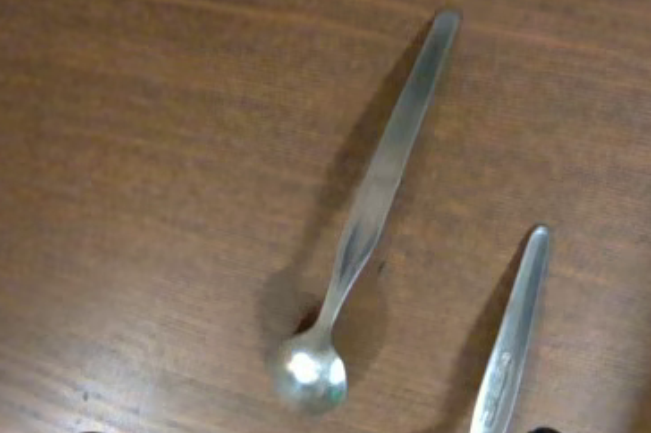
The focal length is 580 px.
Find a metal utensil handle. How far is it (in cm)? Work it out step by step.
Location: (362, 235)
Endpoints: (328, 324), (444, 11)
Span in the image = √((444 - 328)² + (324 - 11)²) = 334 px
True span ≈ 10.1 cm
Depth = focal length · true span / span in the image = 580 · 10.1 / 334 = 17.5 cm
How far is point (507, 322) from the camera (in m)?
0.183
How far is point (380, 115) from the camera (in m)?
0.173
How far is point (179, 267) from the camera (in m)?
0.201
